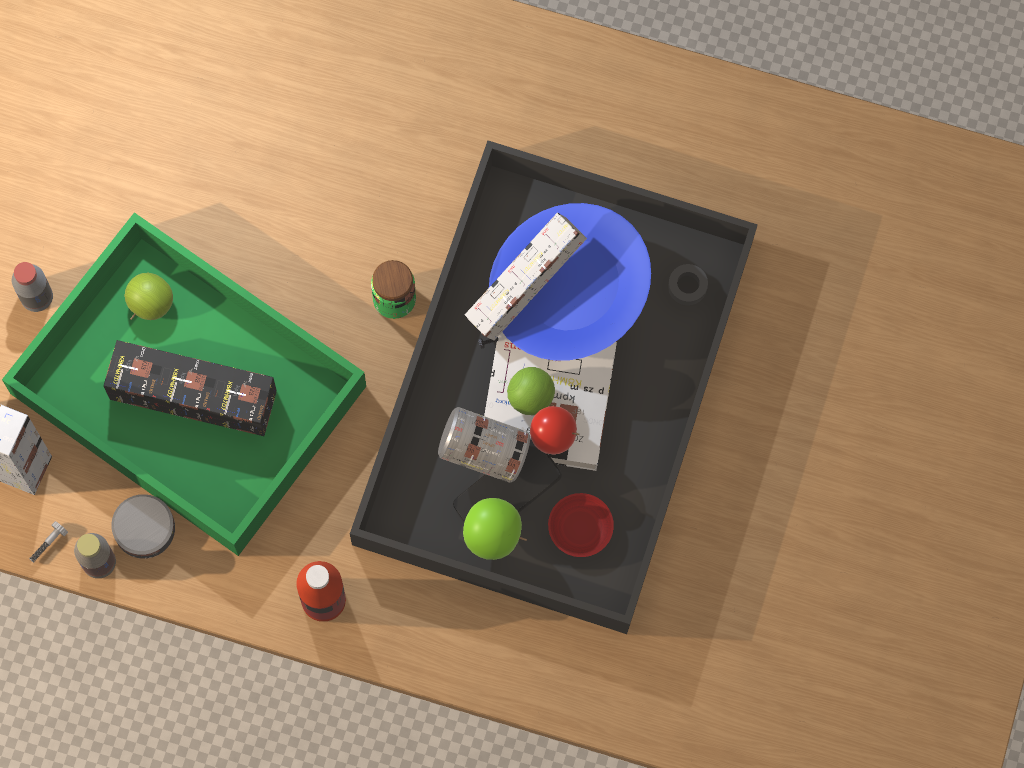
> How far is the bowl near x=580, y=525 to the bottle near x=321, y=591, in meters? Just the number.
0.39
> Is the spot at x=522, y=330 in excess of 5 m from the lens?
Nope
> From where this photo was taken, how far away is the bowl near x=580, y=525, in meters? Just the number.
3.92
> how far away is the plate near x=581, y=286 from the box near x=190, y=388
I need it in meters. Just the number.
0.56
